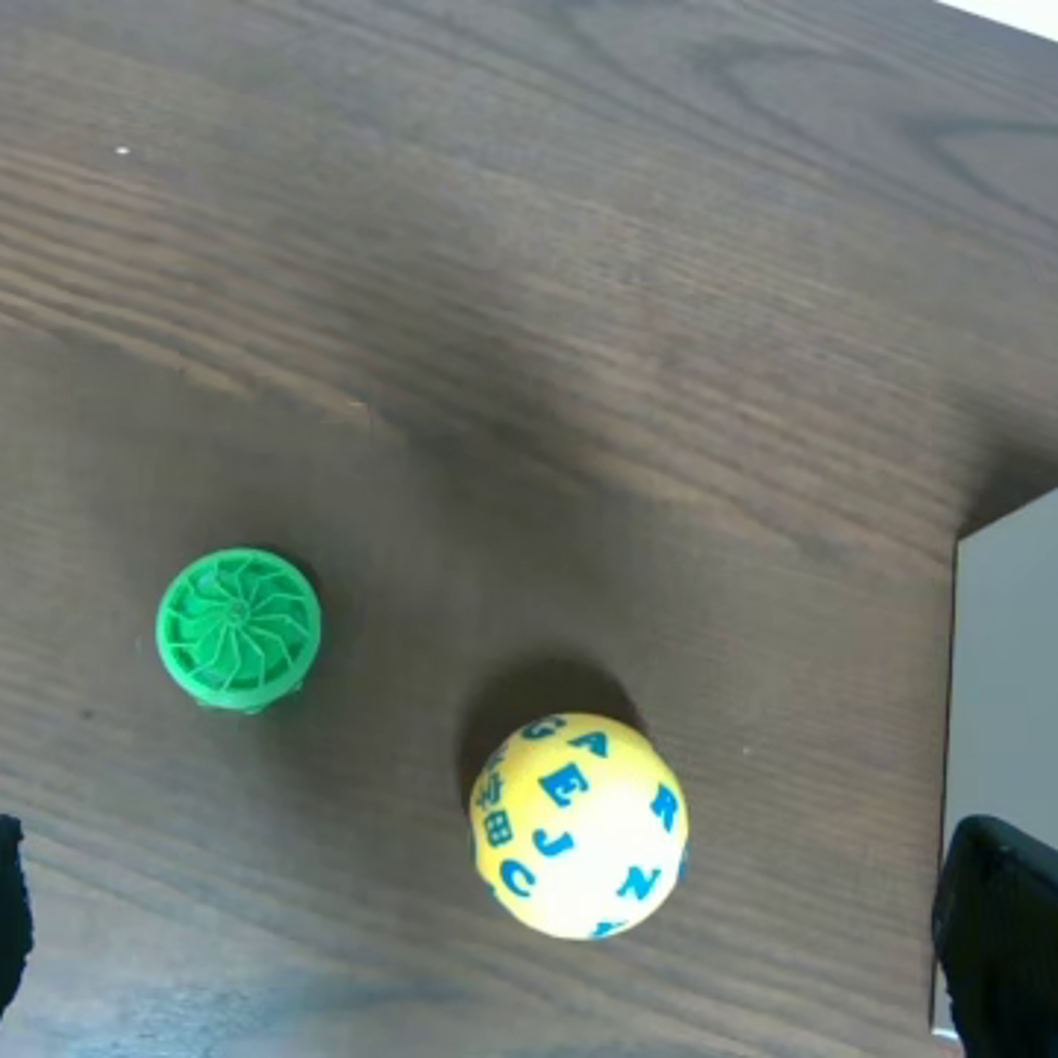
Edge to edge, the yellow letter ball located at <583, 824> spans 0.063m.
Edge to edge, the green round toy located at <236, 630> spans 0.053m.
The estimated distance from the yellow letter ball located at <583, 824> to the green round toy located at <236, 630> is 0.123m.
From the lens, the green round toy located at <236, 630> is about 0.303m away.
